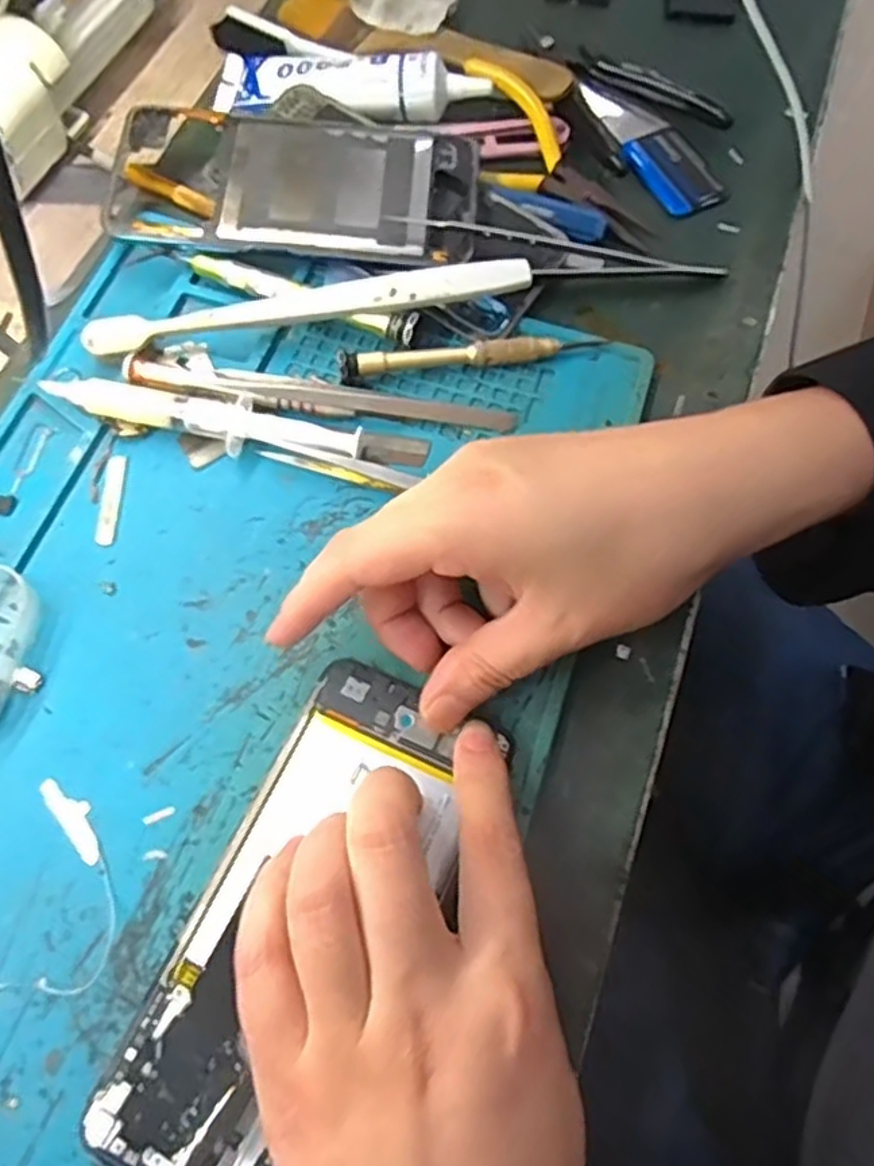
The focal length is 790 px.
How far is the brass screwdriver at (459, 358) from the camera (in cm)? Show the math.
Opposite edges: (341, 370), (606, 343)
True size parallel to the image plane ≈ 11.2 cm
Apparent size = √((606 - 341)² + (370 - 343)²) = 266 px
Distance = focal length · true size / apparent size = 790 · 11.2 / 266 = 33.3 cm
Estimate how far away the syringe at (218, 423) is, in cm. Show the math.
Opposite edges: (39, 387), (358, 447)
True size parallel to the image plane ≈ 13.0 cm
Apparent size = √((358 - 39)² + (447 - 387)²) = 325 px
Distance = focal length · true size / apparent size = 790 · 13.0 / 325 = 31.6 cm
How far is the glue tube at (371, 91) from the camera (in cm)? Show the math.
Opposite edges: (217, 87), (494, 87)
True size parallel to the image plane ≈ 13.7 cm
Apparent size = 494 - 217 = 277 px
Distance = focal length · true size / apparent size = 790 · 13.7 / 277 = 39.1 cm
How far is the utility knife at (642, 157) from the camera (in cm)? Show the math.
Opposite edges: (579, 79), (700, 213)
True size parallel to the image plane ≈ 9.2 cm
Apparent size = √((700 - 579)² + (213 - 79)²) = 181 px
Distance = focal length · true size / apparent size = 790 · 9.2 / 181 = 40.2 cm
